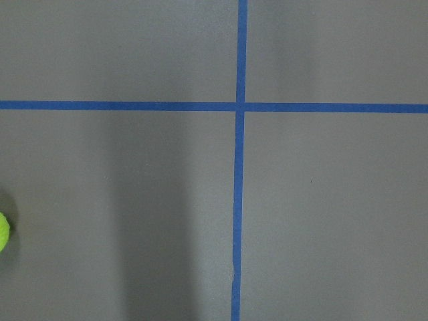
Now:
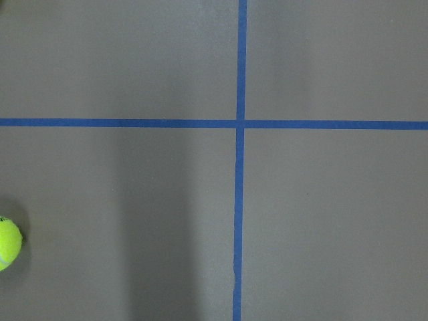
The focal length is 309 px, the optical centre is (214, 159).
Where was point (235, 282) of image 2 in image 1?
[234, 273]
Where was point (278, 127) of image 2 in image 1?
[281, 110]
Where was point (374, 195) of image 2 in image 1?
[382, 183]
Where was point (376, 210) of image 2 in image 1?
[384, 199]
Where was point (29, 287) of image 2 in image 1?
[18, 278]
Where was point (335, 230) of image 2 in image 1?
[339, 219]
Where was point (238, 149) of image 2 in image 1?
[238, 134]
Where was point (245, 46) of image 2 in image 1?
[246, 22]
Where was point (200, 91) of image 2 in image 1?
[197, 71]
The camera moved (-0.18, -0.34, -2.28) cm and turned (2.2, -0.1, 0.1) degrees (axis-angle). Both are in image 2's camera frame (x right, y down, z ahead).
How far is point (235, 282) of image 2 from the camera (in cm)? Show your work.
In image 1: (234, 273)
Lens distortion: small
Corrected for the turn = (234, 273) rotated by (-2.2, 0.1, -0.1) degrees = (235, 287)
Parallax in y = 287 - 282 = 5 px, too small to triangulate
Estimated depth ≈ 38.6 cm
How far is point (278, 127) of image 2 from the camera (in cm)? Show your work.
In image 1: (281, 110)
Lens distortion: small
Corrected for the turn = (281, 110) rotated by (-2.2, 0.1, -0.1) degrees = (281, 122)
Parallax in y = 122 - 127 = -5 px, too small to triangulate
Estimated depth ≈ 37.7 cm
